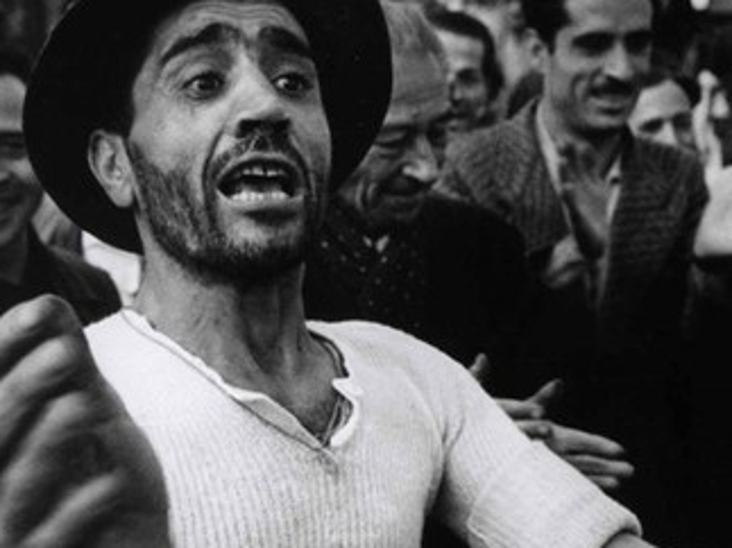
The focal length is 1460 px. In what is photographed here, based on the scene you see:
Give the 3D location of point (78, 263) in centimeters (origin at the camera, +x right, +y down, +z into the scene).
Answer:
(-64, -2, 324)

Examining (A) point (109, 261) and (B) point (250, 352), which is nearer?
(B) point (250, 352)

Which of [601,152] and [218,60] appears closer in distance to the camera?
[218,60]

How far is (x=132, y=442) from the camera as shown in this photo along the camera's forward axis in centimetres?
114

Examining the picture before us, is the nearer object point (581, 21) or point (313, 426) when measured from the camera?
point (313, 426)

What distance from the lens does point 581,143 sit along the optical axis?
11.8 ft

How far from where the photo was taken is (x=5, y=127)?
3034mm

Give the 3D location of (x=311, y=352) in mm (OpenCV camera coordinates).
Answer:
(-65, 94, 1758)

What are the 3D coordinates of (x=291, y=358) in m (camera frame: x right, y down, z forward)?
(-0.09, 0.10, 1.72)

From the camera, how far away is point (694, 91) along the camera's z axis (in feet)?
21.6

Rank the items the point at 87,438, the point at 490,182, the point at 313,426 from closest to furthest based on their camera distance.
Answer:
the point at 87,438 < the point at 313,426 < the point at 490,182

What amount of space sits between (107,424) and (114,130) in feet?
2.63

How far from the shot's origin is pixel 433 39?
300cm

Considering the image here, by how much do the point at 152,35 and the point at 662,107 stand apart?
383 centimetres

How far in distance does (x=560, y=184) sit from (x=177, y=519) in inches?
86.5

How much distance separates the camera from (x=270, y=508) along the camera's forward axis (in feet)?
4.96

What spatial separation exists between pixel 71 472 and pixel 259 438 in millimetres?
486

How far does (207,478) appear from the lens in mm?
1501

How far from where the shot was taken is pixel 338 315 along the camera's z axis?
2669 mm

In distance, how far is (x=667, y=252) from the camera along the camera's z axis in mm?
3431

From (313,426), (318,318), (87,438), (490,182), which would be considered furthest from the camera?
(490,182)

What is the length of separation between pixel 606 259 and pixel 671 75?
2.96 m

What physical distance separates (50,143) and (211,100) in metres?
0.27
